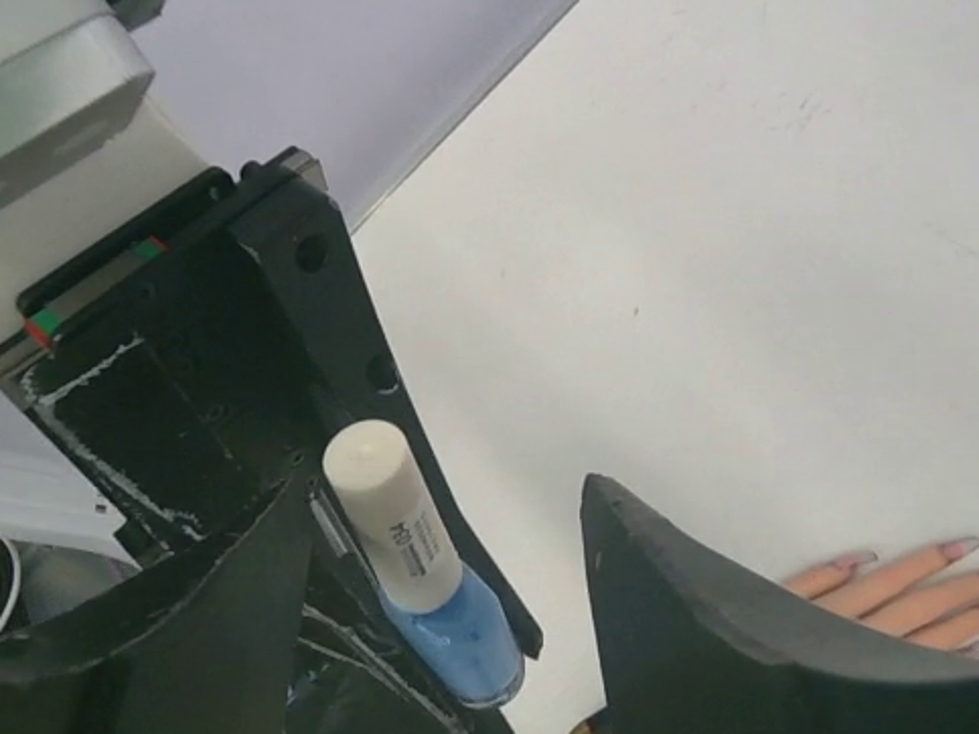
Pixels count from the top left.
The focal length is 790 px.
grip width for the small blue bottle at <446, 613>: 0.7 inches
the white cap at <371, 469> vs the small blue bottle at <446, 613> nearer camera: the white cap
